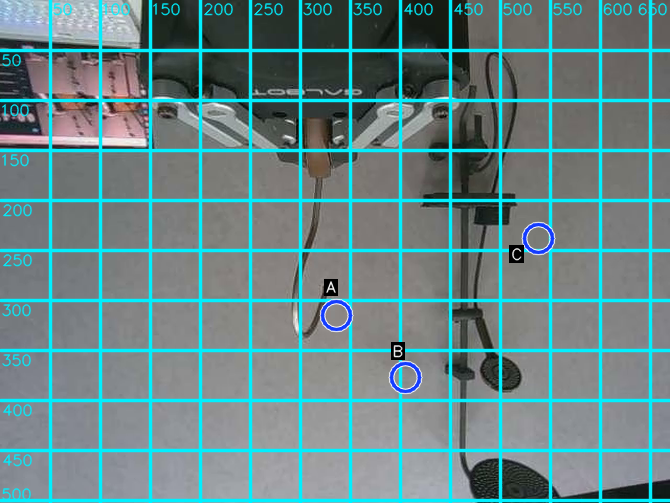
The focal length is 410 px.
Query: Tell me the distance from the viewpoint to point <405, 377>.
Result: That's 135 cm.
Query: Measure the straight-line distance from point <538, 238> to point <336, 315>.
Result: Roughly 77 cm in a straight line.
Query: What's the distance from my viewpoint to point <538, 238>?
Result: 144 cm, roughly.
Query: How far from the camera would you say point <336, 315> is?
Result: Roughly 129 cm.
